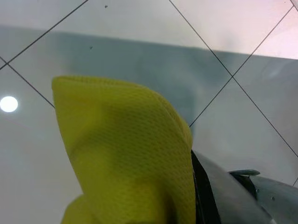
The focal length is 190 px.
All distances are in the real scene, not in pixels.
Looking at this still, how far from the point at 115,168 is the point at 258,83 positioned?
0.967 meters

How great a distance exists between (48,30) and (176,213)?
76.7 centimetres

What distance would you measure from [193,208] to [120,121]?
38 millimetres

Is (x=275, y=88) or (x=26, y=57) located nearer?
(x=26, y=57)

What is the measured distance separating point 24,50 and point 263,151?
41.76 inches

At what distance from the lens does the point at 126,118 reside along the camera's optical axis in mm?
65

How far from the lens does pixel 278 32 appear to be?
911 millimetres

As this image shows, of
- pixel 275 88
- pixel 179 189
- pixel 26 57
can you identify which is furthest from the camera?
pixel 275 88

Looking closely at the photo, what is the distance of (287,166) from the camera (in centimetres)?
92.9

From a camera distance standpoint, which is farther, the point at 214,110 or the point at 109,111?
the point at 214,110

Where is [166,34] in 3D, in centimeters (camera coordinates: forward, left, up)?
(77.2, -6.5, 31.4)

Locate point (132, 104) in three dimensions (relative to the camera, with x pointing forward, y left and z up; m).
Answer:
(0.066, 0.006, 0.003)

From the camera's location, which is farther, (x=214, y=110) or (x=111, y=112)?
(x=214, y=110)

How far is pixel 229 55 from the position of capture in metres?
0.844

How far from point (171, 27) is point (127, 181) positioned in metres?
0.809

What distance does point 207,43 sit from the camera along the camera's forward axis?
2.683ft

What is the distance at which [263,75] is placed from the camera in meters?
0.882

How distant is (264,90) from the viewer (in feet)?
2.897

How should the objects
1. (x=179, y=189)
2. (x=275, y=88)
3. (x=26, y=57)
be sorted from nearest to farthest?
(x=179, y=189)
(x=26, y=57)
(x=275, y=88)

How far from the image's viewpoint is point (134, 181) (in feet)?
0.203

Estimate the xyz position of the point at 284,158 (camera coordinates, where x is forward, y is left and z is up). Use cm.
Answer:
(92.4, -64.6, -22.1)

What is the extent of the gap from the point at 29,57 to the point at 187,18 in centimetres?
61.7

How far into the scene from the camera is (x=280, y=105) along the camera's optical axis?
0.906m
